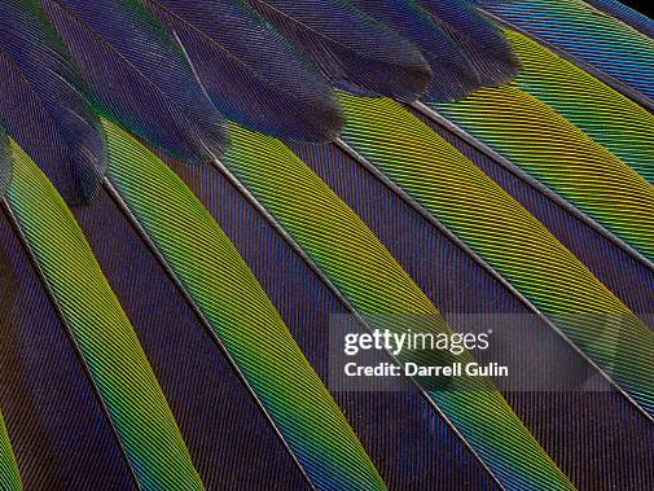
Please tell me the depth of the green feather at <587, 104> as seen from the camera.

153 mm

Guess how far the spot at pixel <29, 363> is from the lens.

147 mm

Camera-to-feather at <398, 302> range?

149 mm

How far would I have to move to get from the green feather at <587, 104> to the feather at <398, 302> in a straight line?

36 mm

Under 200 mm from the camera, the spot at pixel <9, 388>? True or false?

true

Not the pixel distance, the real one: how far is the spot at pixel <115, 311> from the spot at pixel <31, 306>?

11 mm

